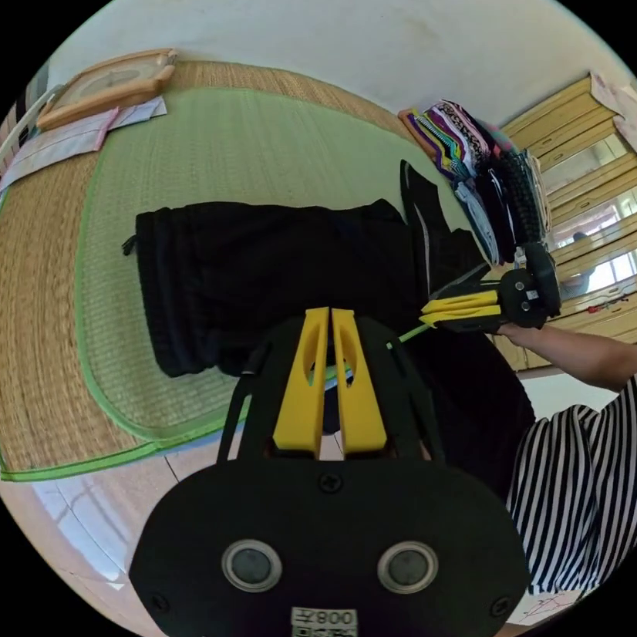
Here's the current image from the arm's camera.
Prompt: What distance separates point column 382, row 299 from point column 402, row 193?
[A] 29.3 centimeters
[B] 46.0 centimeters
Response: [B]

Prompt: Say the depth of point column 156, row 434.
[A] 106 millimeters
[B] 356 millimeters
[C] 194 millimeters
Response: [C]

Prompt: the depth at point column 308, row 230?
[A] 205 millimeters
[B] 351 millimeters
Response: [B]

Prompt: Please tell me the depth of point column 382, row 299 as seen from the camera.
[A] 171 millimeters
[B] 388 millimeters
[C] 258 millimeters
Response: [B]

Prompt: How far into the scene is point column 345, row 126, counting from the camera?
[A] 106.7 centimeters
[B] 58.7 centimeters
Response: [B]

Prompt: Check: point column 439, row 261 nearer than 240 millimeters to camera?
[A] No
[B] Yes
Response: [A]

